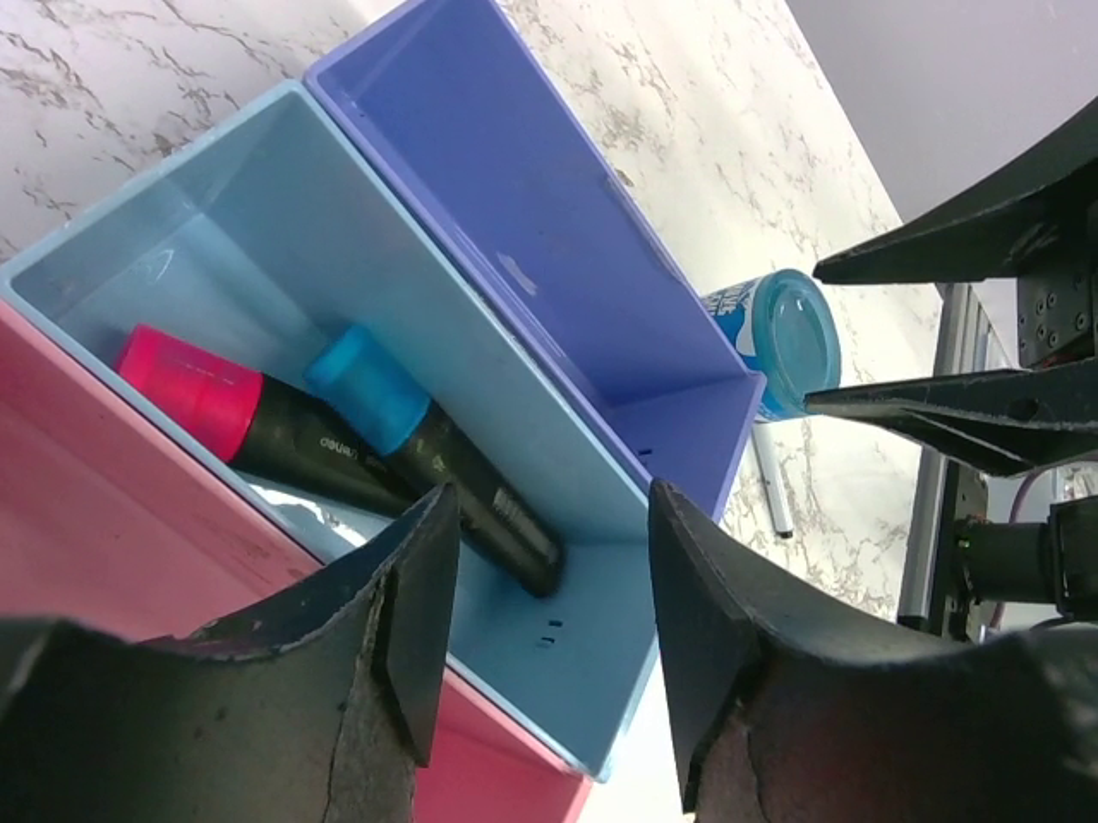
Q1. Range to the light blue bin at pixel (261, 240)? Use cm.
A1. Around 19.0 cm.

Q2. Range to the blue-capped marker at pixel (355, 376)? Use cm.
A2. Around 19.3 cm.

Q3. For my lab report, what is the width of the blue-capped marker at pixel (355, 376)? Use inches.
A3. The blue-capped marker at pixel (355, 376): about 0.8 in.

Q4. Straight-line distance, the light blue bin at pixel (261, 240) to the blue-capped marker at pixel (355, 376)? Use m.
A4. Looks like 0.047 m.

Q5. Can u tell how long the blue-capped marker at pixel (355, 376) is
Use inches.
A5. Probably 4.3 in.

